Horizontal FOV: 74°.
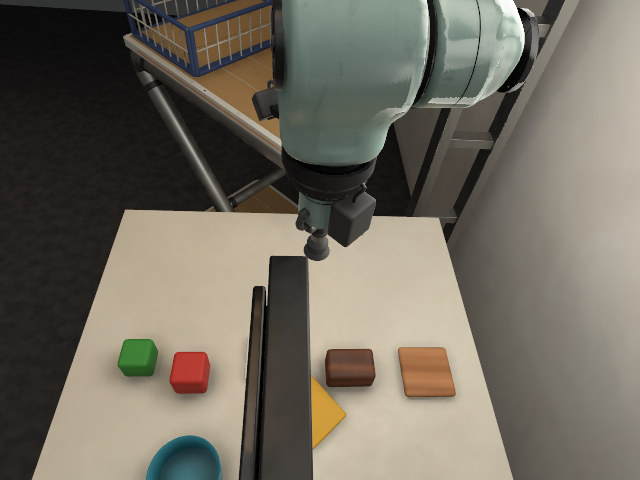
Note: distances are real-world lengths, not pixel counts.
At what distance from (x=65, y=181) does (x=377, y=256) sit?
5.920ft

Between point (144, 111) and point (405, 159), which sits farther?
point (144, 111)

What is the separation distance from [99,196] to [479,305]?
1781 mm

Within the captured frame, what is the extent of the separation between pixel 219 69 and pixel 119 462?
0.877m

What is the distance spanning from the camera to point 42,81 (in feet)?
8.623

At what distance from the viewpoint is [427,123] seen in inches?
78.37

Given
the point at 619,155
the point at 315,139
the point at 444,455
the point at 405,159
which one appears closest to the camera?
the point at 315,139

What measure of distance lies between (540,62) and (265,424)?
1019 millimetres

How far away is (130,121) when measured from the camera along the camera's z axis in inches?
96.35

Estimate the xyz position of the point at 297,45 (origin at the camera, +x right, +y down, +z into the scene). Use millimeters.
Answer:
(-11, -97, 212)

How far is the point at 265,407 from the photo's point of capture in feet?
0.697

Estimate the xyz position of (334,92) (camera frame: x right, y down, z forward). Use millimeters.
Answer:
(8, -80, 230)

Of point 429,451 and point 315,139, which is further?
point 429,451

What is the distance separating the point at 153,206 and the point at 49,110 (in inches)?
40.90

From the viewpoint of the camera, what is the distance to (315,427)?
755 millimetres

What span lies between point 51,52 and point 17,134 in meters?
0.886

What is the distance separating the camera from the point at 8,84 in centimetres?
258.2

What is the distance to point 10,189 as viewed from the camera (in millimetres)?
2050

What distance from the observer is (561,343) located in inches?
39.38

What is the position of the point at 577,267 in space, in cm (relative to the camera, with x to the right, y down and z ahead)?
(57.6, 6.1, 95.1)

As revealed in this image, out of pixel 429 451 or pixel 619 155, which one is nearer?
pixel 429 451

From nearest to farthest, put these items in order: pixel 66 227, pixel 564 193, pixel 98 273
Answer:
pixel 564 193 < pixel 98 273 < pixel 66 227

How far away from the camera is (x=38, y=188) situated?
6.783 feet
